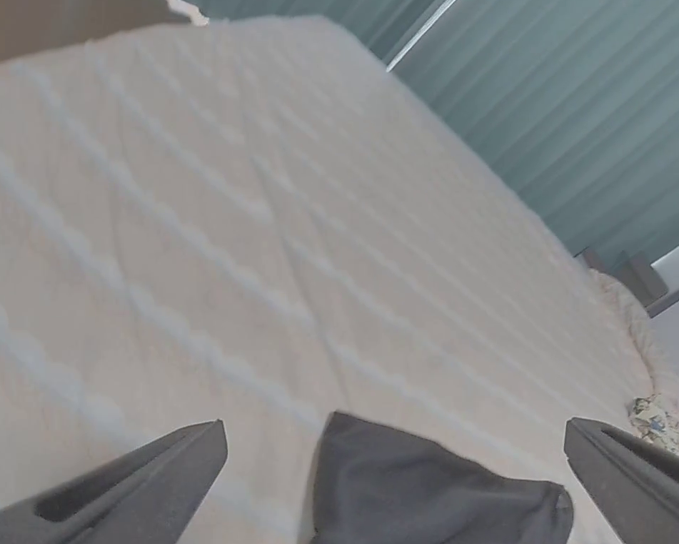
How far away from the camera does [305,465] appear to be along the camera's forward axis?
0.245 metres

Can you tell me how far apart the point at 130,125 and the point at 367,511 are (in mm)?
374

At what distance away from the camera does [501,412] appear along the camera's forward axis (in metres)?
0.424

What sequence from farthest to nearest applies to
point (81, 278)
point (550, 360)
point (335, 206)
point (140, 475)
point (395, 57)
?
point (395, 57) → point (550, 360) → point (335, 206) → point (81, 278) → point (140, 475)

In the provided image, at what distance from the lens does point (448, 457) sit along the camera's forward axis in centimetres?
31.1

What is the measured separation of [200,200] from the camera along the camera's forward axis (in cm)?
32.5

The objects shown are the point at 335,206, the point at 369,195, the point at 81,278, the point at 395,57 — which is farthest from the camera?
the point at 395,57

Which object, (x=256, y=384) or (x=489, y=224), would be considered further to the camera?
(x=489, y=224)

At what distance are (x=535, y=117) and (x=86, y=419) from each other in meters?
1.745

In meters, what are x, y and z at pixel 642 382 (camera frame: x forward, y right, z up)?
(0.978, 1.004, -0.395)

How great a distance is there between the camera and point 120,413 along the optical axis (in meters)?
0.193

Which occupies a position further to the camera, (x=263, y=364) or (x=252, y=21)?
(x=252, y=21)

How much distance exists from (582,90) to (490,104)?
1.378 ft

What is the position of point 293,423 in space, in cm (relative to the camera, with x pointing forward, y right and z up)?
(26.0, -3.4, -10.8)

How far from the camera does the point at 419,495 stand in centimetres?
26.0

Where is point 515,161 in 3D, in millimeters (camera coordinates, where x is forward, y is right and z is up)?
(1546, 808, 507)

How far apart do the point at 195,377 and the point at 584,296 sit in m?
1.254

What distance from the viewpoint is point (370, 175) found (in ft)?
1.885

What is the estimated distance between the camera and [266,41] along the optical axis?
0.633 m

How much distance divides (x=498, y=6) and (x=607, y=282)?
128.0cm

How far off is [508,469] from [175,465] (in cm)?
41.0

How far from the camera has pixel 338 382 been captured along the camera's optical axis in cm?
30.7

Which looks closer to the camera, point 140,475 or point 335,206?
point 140,475
